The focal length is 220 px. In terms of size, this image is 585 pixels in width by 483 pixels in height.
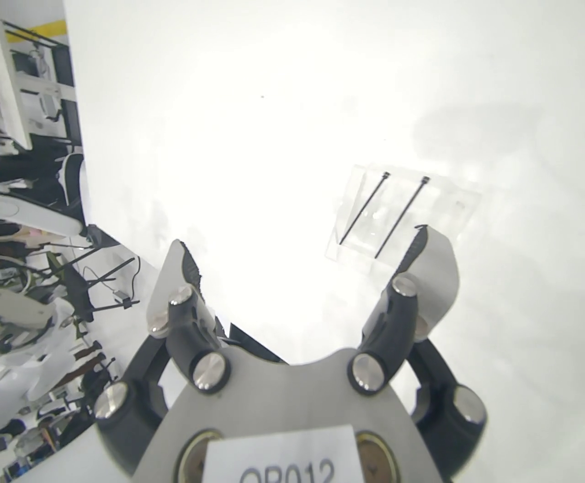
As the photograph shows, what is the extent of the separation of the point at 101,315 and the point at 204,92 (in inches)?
170.88

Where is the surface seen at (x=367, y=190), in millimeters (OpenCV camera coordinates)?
(72, -41, 211)

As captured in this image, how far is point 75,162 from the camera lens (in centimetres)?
146.8

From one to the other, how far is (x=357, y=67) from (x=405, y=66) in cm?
4.1

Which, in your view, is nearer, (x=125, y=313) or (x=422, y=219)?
(x=422, y=219)

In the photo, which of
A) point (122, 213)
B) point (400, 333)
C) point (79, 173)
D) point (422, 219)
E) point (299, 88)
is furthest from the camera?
point (79, 173)

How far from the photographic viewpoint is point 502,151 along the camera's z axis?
0.156 meters

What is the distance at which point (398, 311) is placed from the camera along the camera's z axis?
0.216ft

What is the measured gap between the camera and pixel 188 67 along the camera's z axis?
0.956ft

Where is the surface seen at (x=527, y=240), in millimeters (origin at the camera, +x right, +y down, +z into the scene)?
(179, 8, 160)

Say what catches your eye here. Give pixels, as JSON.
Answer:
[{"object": "clear plate", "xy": [458, 206]}]

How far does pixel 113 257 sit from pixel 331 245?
120.24 inches

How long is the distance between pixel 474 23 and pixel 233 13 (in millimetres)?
248

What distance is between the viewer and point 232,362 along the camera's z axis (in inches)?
2.41

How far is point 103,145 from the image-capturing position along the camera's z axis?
464mm

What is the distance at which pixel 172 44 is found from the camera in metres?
0.297

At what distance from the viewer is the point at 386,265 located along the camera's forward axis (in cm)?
21.6

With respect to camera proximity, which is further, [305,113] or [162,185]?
[162,185]
